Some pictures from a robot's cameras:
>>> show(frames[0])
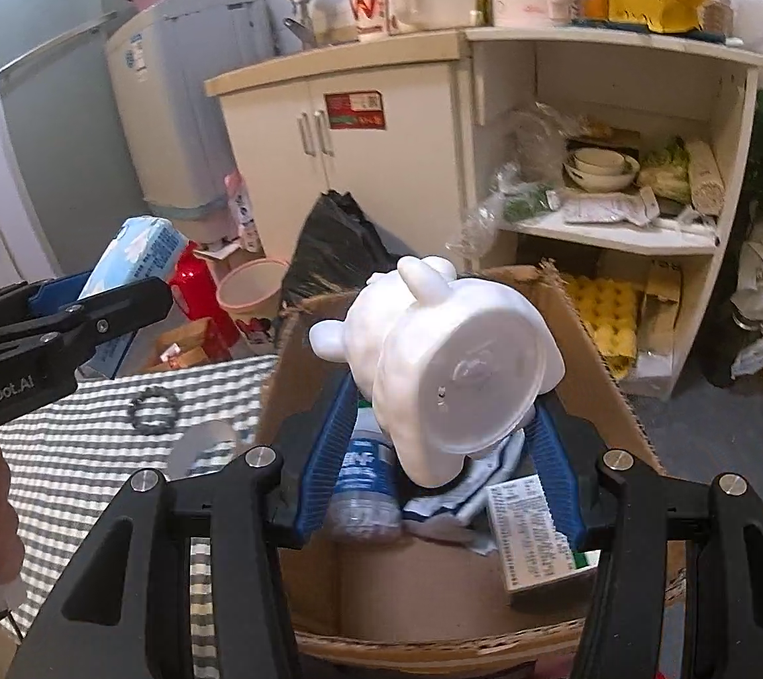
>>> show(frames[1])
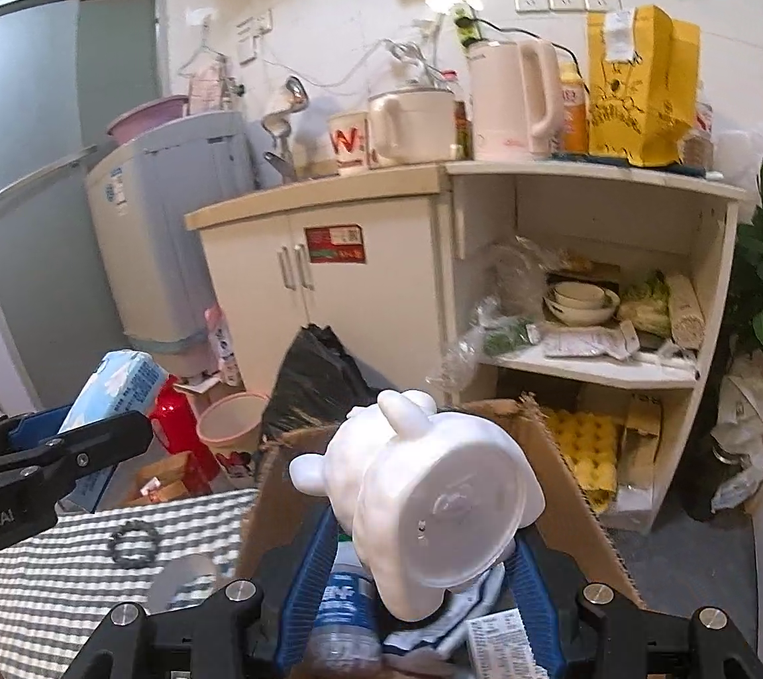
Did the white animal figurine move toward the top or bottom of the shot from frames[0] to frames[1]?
Bottom
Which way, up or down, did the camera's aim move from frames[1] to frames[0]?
Down
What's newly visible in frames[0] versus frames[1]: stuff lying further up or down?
Down
